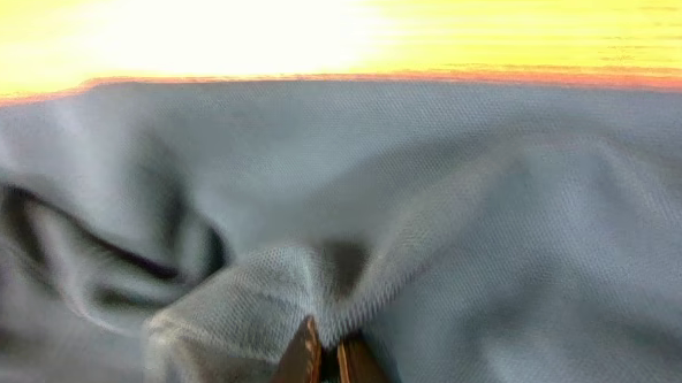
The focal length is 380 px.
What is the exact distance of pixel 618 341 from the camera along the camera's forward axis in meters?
0.101

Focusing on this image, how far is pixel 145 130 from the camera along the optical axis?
157 millimetres

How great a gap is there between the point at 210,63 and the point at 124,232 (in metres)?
0.080

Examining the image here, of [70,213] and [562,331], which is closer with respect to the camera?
[562,331]

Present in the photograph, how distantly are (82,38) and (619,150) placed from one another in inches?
8.87

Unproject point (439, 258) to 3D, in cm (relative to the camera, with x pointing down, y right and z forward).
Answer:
(2.0, 3.0, 11.4)

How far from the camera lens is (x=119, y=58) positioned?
0.172 m

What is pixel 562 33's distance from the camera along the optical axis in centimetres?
10.9

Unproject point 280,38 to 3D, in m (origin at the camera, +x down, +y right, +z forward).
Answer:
(-0.058, -0.023, 0.141)

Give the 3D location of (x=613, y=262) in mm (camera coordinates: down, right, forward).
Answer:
(20, 75, 103)

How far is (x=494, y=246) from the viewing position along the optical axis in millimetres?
113

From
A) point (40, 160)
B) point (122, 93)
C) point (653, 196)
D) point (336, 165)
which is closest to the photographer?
point (653, 196)

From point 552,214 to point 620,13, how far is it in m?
0.058

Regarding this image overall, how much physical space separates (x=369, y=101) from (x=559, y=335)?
0.092 meters

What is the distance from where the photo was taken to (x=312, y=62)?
0.138m

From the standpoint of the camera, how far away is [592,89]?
10.6 centimetres

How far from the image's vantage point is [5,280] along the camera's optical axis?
178mm

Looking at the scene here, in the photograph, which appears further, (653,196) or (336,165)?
(336,165)

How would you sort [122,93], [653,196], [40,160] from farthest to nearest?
[40,160], [122,93], [653,196]

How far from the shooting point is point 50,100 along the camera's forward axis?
18.2 cm

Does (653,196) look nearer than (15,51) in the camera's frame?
Yes

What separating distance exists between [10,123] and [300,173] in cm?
16.8

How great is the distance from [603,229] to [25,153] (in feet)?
0.825
